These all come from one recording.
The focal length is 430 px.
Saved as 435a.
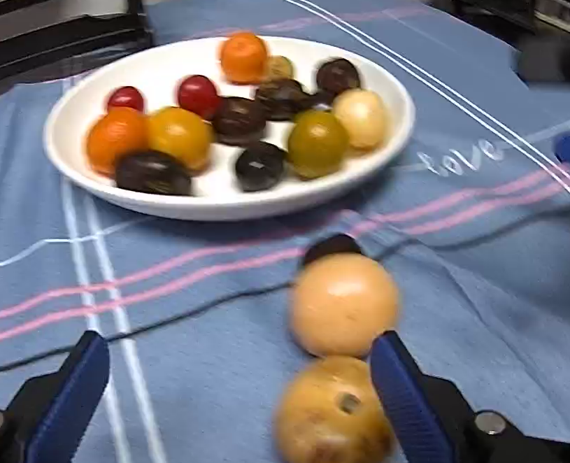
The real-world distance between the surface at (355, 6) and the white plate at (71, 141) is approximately 16.8 inches.
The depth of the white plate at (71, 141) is 10.3 inches.
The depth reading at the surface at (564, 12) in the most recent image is 45.1 inches.
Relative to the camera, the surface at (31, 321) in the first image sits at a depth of 7.0 inches.
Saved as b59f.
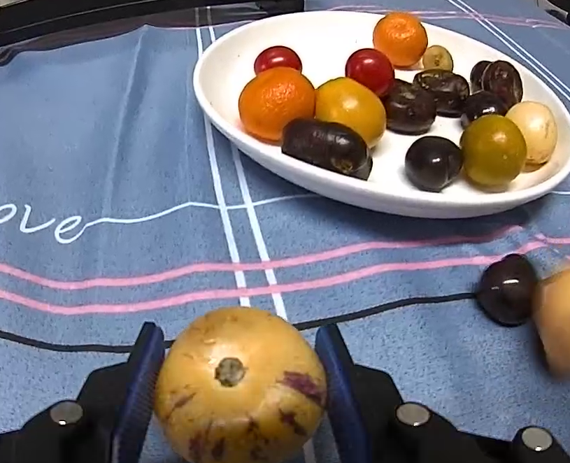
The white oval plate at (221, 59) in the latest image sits 10.9 inches from the camera.
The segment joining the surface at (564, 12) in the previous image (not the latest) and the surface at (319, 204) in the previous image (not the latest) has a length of 60.6 inches.
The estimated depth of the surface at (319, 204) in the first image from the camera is 9.7 inches.
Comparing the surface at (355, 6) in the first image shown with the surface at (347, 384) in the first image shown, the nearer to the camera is the surface at (347, 384) in the first image shown.
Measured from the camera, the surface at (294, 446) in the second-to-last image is 4.9 inches away.
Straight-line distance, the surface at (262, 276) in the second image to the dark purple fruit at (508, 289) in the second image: 4.2 inches.
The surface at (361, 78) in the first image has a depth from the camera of 13.0 inches.
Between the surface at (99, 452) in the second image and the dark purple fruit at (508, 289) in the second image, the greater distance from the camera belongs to the dark purple fruit at (508, 289) in the second image.
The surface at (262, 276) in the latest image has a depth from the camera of 7.3 inches.
